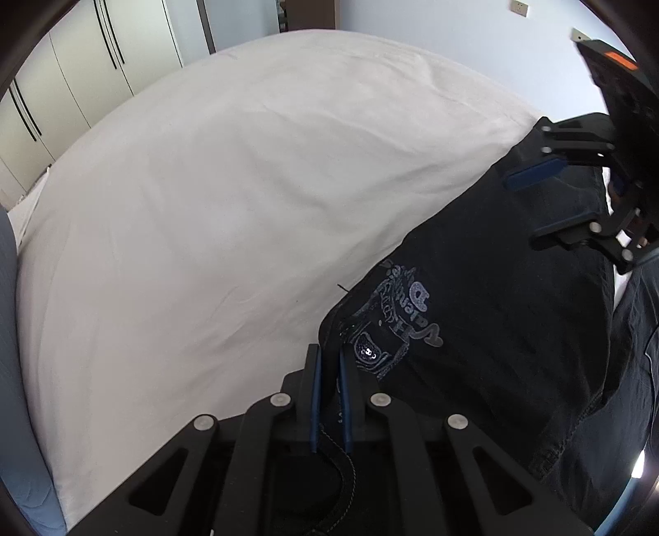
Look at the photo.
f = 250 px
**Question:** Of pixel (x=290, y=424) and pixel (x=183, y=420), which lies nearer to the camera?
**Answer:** pixel (x=290, y=424)

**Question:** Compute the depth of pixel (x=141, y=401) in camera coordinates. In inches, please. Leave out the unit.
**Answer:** 6.7

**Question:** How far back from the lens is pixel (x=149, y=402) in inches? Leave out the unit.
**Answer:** 6.7

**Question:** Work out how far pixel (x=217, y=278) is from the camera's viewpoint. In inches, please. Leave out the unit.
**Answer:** 8.7

